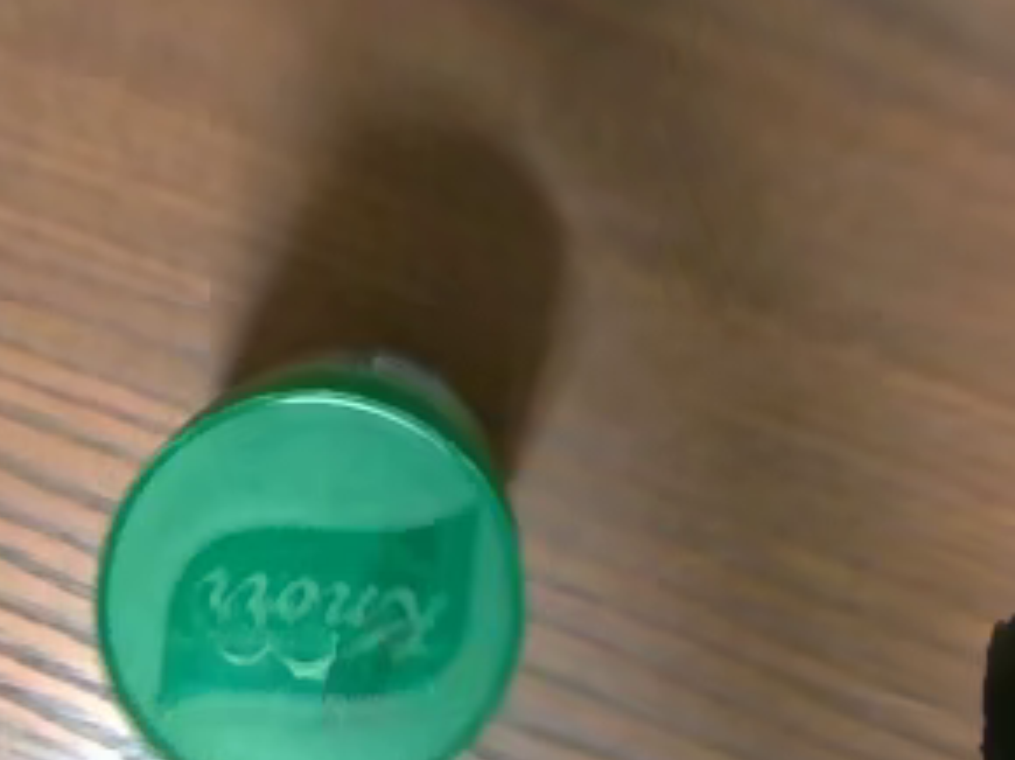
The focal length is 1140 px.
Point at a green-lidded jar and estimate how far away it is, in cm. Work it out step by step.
Pixel: (313, 590)
Edges: (105, 658), (512, 531)
Apparent size = sqrt((512 - 105)^2 + (658 - 531)^2) = 426 px
Physical size: about 6.6 cm
Depth = focal length * physical size / apparent size = 1140 * 6.6 / 426 = 17.7 cm
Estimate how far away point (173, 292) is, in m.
0.259
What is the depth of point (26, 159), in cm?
25.9
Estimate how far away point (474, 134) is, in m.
0.261
